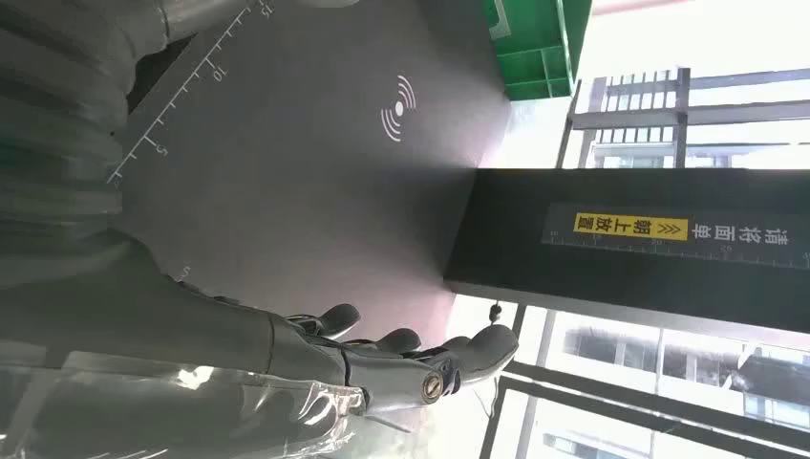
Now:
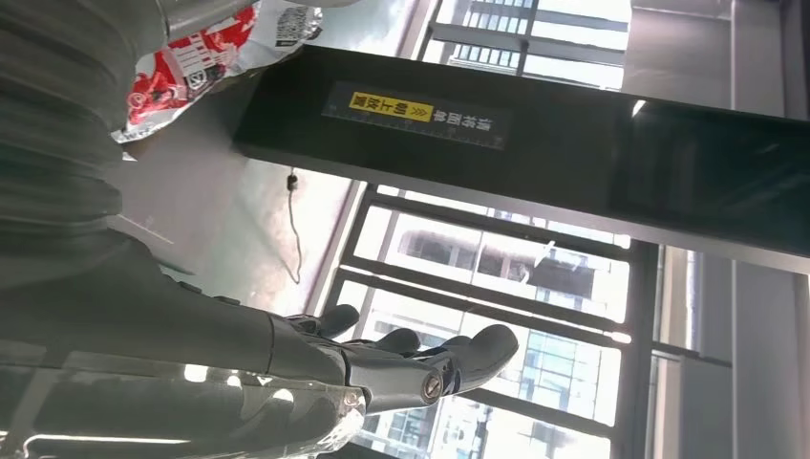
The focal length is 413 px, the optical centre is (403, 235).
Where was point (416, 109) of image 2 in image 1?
[665, 226]
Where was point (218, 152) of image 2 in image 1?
[431, 294]
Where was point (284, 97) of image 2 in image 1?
[493, 226]
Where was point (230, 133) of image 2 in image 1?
[440, 269]
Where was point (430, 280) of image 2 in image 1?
[602, 389]
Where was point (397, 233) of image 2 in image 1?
[557, 333]
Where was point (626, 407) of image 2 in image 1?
out of view
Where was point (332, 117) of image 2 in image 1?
[555, 244]
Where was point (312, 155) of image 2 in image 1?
[538, 291]
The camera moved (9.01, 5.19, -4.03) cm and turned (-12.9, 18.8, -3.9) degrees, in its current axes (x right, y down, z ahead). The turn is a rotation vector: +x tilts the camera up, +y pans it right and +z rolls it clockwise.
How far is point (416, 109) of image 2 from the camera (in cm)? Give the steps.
Same point in image 1: (665, 226)
Lens distortion: small
Without the rotation = (665, 226) rotated by (12.9, -18.8, 3.9) degrees = (509, 150)
Disparity in x = 509 − 416 = 93 px
Pixels from centre = 509 − 403 = 106 px
Depth = (focal length × move right − pixels from centre × move ahead) / disparity = (413 × 9.01 − 106 × (-4.03)) / 93 = (3721.13 − (-427.18)) / 93 = 4148.31 / 93 = 44.6 cm
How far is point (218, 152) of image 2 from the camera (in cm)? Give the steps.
Same point in image 1: (431, 294)
Lens distortion: small
Without the rotation = (431, 294) rotated by (12.9, -18.8, 3.9) degrees = (292, 197)
Disparity in x = 292 − 218 = 74 px
Pixels from centre = 292 − 403 = -111 px
Depth = (focal length × move right − pixels from centre × move ahead) / disparity = (413 × 9.01 − (-111) × (-4.03)) / 74 = (3721.13 − 447.33) / 74 = 3273.8 / 74 = 44.2 cm
